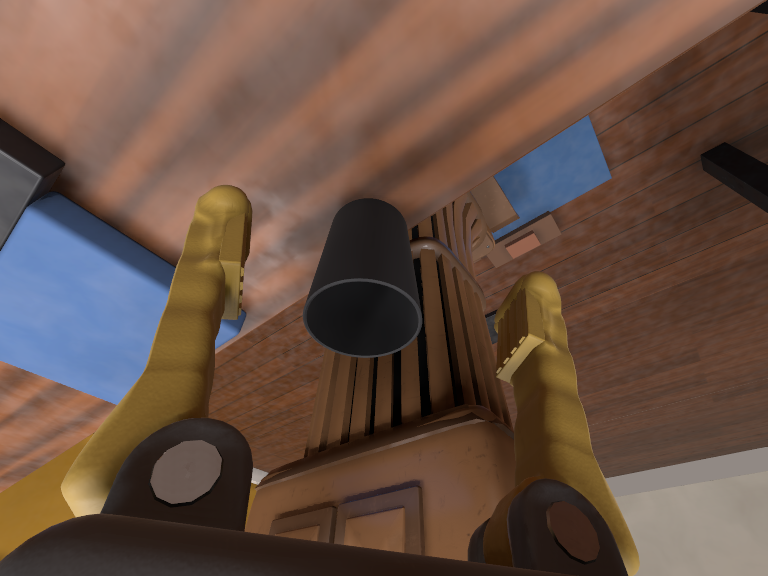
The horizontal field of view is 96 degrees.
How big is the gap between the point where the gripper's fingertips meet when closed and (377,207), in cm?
10.2

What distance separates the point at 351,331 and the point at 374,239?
6.4 centimetres

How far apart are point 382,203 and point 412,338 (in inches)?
3.73

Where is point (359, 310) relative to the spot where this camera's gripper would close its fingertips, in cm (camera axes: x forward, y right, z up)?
(10.2, -1.8, -2.6)

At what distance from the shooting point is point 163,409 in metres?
0.06

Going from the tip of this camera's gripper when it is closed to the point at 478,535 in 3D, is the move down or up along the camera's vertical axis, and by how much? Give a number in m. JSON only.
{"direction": "down", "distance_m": 0.063}

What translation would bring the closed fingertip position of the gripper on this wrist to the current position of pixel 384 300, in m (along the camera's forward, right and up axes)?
(0.106, 0.000, -0.019)

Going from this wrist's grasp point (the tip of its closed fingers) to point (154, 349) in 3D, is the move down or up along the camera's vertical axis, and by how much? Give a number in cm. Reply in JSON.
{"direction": "down", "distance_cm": 2.2}

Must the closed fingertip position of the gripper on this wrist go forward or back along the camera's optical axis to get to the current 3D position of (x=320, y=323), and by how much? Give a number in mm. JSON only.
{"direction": "forward", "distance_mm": 75}

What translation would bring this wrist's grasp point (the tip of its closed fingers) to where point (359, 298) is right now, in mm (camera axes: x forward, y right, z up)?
(110, -18, -18)

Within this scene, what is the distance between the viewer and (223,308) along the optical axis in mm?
98

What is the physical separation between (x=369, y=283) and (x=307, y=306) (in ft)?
0.26

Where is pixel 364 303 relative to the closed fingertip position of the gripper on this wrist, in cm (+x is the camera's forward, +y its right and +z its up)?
(10.7, -1.4, -2.1)

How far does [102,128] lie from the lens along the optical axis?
20.9cm

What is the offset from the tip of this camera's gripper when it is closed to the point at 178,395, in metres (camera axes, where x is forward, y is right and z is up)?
(-0.074, -0.037, -0.029)

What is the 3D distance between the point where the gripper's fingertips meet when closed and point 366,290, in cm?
11.7

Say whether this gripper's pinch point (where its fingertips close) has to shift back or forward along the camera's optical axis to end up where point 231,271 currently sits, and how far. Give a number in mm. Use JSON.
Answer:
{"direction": "back", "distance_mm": 42}

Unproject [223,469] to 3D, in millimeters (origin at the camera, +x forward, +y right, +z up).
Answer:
(52, -24, -27)

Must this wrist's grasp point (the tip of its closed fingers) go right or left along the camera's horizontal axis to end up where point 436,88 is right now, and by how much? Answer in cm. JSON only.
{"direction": "right", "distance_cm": 2.8}

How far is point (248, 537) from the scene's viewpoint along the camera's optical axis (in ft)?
0.13
